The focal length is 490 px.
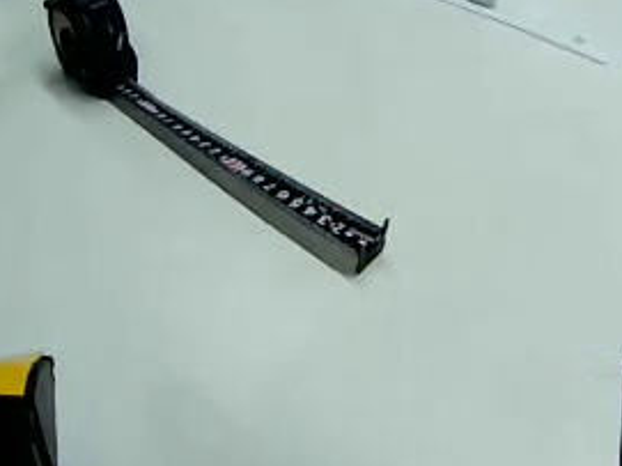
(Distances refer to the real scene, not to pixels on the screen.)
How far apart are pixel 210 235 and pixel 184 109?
0.420ft

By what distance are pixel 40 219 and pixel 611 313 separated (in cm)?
33.8

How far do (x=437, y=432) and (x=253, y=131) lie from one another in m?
0.23

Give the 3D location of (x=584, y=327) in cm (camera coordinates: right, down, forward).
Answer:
(14.4, 5.7, 23.1)

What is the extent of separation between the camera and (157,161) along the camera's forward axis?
307 mm

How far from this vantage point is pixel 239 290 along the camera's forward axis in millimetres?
246

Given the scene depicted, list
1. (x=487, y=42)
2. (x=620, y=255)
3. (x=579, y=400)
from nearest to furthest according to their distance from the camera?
(x=579, y=400) < (x=620, y=255) < (x=487, y=42)

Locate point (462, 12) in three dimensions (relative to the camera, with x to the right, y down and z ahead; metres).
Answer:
(0.176, -0.249, 0.499)

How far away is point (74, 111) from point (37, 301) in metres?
0.18

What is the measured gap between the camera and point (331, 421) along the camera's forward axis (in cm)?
20.2

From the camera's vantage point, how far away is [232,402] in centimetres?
20.5

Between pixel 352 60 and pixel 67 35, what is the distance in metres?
0.24

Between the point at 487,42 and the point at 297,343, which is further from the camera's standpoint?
the point at 487,42

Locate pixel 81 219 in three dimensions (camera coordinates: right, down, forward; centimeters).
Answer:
(-13.7, -0.4, 27.1)

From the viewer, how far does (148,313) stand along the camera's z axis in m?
0.23

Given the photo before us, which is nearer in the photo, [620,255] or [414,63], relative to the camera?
[620,255]

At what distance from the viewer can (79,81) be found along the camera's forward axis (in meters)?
0.36

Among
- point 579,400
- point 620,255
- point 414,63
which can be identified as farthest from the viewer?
point 414,63

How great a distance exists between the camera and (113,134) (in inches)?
12.79

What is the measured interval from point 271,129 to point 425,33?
0.23 m

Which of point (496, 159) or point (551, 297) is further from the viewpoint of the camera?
point (496, 159)

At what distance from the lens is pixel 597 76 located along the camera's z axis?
0.41 m

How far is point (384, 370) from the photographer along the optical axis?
8.60 inches
